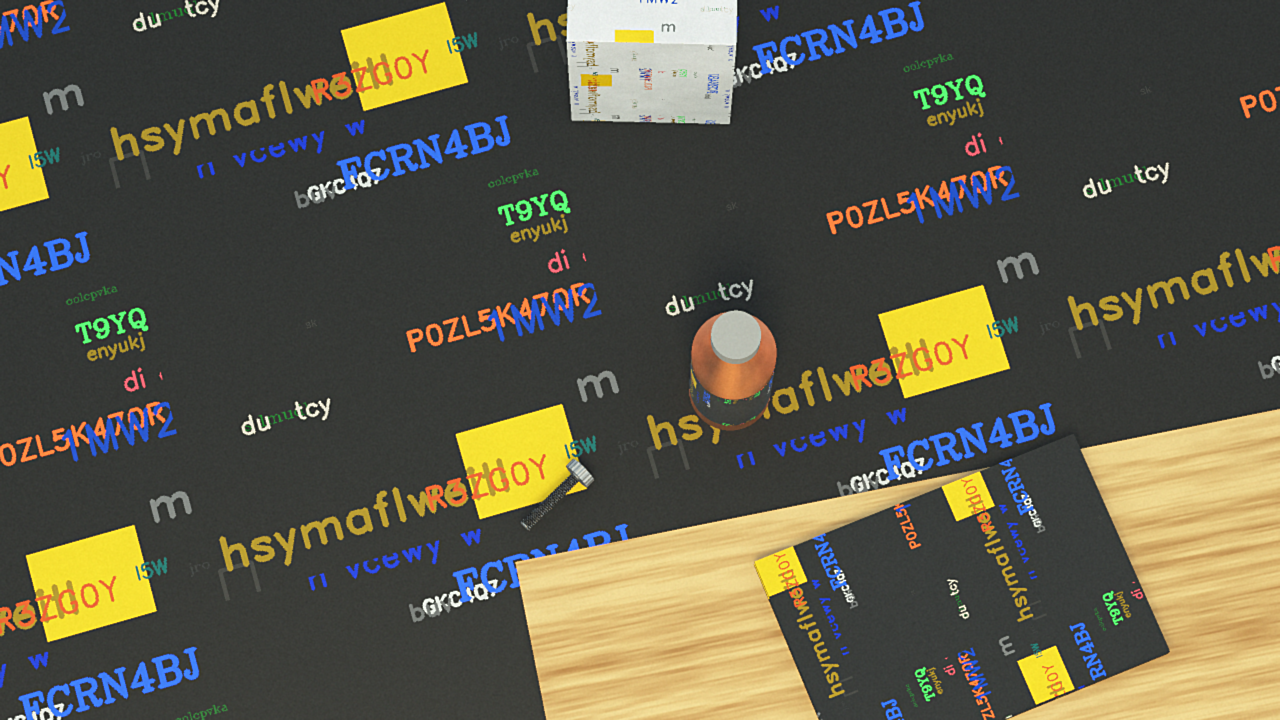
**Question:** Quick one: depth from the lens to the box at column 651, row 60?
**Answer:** around 7.0 ft

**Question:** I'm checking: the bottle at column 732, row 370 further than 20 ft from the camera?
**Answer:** no

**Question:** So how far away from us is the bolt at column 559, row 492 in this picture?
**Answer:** around 7.2 ft

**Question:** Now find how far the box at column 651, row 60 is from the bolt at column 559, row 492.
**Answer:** around 0.9 ft

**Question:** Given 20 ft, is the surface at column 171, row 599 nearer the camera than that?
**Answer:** yes

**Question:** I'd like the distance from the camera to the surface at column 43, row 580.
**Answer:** around 7.2 ft

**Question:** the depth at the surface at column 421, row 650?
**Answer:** around 7.2 ft

